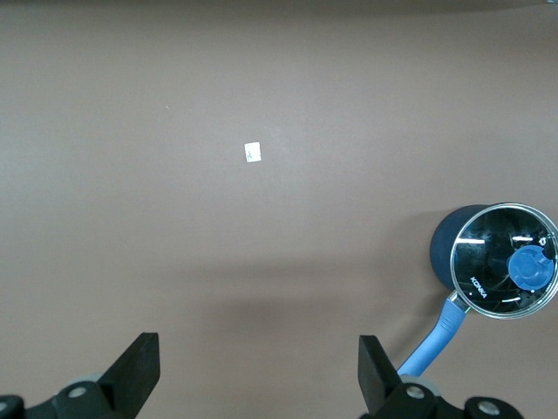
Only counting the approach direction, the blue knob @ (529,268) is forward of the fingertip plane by 28.4cm.
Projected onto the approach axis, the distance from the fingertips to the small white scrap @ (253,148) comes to 41.1cm.
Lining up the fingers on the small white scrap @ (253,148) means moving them 3.8cm to the left and 13.4cm up.
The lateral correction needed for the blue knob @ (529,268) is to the right.
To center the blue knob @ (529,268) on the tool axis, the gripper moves 34.3cm to the right and 3.7cm down.
